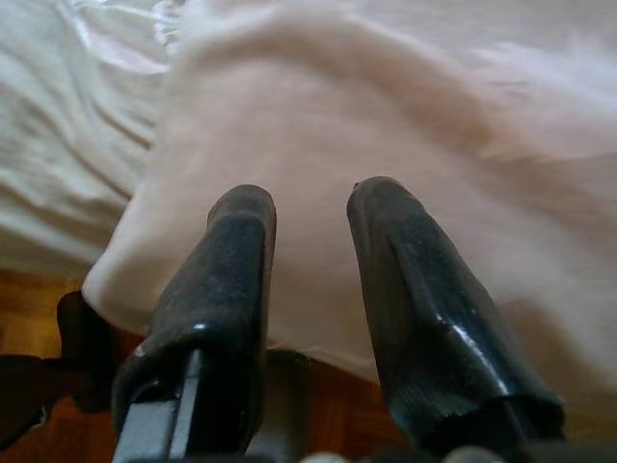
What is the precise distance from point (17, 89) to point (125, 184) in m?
0.10

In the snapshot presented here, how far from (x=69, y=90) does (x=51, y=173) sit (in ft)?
0.17

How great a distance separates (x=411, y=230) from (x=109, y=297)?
20.8 centimetres

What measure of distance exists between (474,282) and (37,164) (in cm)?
26.6

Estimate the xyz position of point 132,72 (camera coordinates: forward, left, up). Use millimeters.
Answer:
(235, 105, 94)

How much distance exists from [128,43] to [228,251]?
231mm

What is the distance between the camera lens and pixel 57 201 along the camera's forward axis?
0.789ft

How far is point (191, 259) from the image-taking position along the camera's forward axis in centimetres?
6.5

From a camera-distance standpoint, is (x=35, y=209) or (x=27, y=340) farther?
(x=27, y=340)

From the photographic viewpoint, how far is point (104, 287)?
0.22 metres

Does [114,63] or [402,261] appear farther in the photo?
[114,63]

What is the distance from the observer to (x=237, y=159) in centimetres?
15.9

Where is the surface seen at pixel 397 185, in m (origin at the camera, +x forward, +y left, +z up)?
(0.089, -0.021, 0.010)

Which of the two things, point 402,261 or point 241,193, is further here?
point 241,193

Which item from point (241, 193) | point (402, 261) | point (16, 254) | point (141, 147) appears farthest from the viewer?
point (16, 254)

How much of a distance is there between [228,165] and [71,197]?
0.13m

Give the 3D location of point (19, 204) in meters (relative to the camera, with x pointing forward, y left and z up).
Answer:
(0.248, 0.183, 0.015)

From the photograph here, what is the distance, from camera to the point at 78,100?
0.779 feet

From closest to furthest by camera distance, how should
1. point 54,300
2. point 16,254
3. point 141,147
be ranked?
point 141,147, point 16,254, point 54,300

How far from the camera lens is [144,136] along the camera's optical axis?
0.23 meters

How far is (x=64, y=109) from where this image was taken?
23.8cm

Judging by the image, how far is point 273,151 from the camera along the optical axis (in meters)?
0.15

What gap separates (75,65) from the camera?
0.788 feet
